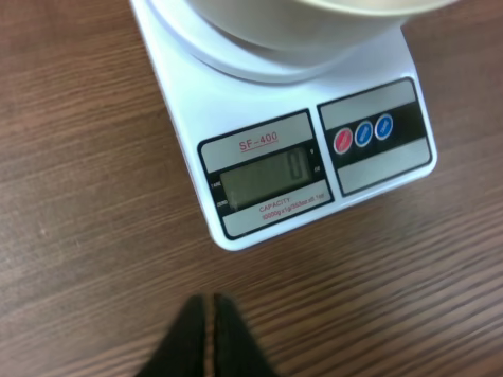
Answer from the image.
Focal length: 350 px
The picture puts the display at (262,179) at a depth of 0.19 metres.
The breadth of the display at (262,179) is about 0.02 metres.
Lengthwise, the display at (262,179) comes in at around 0.05 metres.
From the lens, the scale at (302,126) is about 0.19 metres away.
